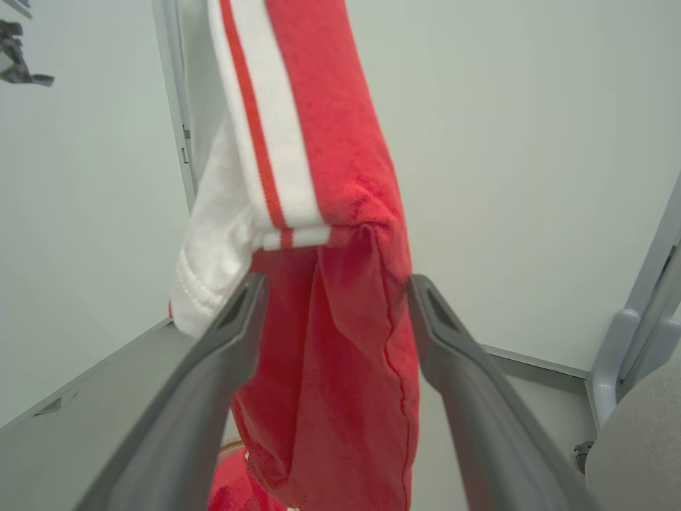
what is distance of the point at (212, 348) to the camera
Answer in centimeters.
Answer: About 8.1 cm from the camera.
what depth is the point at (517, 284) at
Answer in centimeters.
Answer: Maybe 67.1 cm.
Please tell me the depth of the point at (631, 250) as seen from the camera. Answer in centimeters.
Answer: The point at (631, 250) sits about 57.9 cm away.
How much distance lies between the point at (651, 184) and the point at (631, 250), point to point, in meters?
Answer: Somewhere around 0.110 m.
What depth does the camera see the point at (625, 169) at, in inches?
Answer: Somewhere near 21.3 in.
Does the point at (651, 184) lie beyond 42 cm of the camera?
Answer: yes
